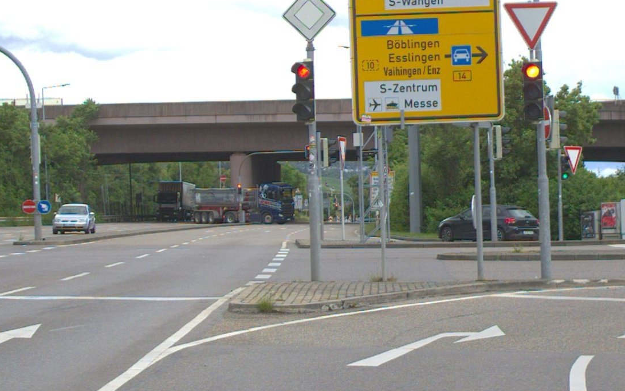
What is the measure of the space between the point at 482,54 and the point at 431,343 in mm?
11567

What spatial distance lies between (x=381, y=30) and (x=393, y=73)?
0.67m

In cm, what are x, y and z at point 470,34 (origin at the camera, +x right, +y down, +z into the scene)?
(235, -239, 2932)

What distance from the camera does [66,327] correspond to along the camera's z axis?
20689 millimetres

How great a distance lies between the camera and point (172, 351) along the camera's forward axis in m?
17.3

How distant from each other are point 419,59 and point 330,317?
8.01m

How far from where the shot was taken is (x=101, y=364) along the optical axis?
1604 centimetres

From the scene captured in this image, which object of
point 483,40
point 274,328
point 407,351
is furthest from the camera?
point 483,40

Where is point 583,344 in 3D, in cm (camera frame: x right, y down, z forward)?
(253, 138, 1831)

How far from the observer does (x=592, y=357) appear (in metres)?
16.8

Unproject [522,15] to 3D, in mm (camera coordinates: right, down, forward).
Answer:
(3176, -2705, 29700)

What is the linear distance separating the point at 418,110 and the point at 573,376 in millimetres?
14314

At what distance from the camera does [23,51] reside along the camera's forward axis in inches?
2348

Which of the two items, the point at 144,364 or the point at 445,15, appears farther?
the point at 445,15

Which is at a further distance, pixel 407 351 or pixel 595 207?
pixel 595 207

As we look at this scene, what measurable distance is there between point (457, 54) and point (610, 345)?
37.9ft

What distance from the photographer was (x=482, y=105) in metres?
29.2

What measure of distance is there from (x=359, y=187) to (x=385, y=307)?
38.2m

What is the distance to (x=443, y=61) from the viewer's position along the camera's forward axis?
2928 centimetres

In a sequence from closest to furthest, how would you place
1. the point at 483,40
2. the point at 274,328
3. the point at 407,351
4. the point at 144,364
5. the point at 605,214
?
the point at 144,364, the point at 407,351, the point at 274,328, the point at 483,40, the point at 605,214

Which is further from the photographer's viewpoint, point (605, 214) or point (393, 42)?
point (605, 214)

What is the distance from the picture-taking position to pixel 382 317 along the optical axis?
22.4 metres

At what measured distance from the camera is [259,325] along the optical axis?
20922mm
